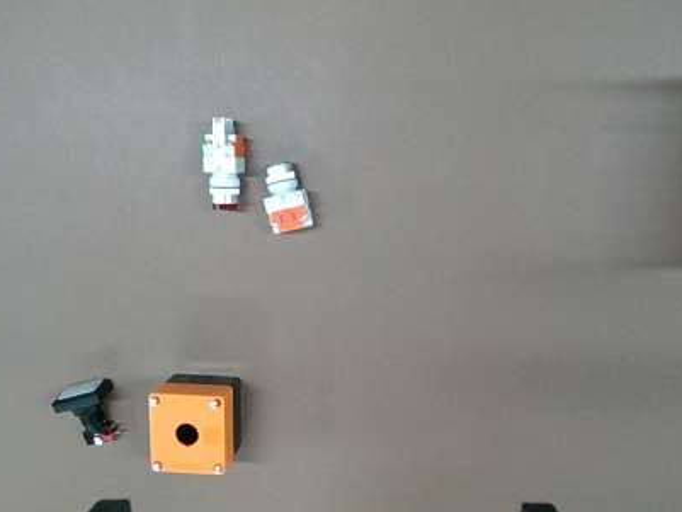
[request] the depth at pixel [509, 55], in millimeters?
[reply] 603
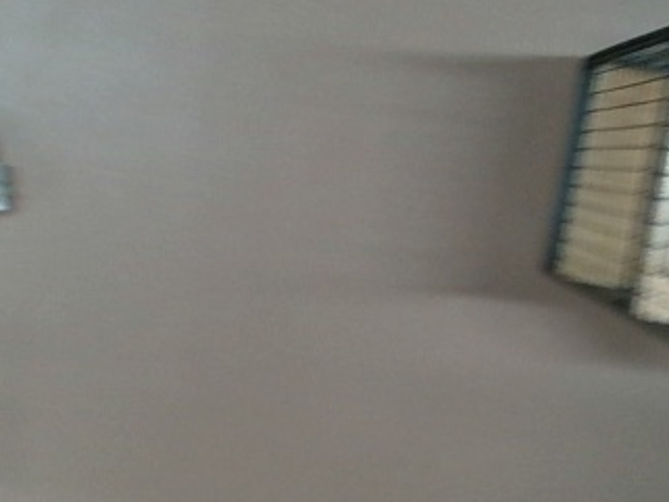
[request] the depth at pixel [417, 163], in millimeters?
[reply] 591
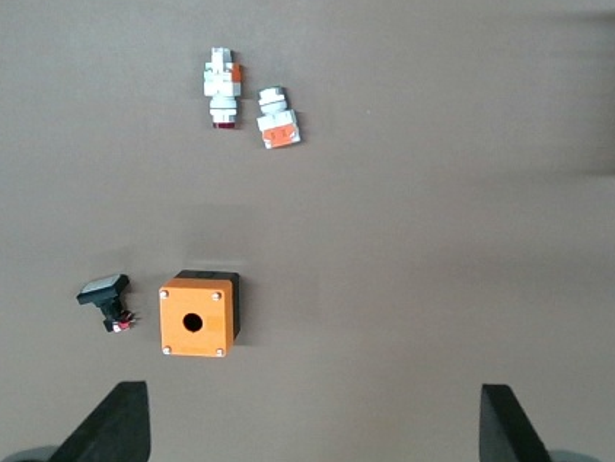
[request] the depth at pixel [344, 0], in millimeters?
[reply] 584
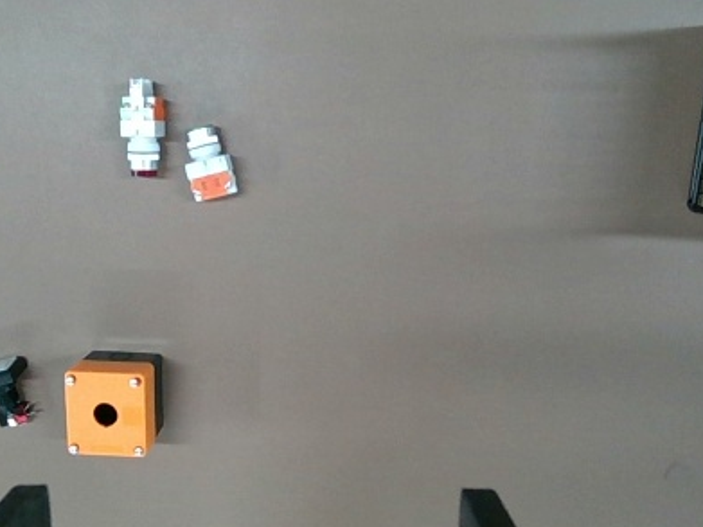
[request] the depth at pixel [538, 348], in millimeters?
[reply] 656
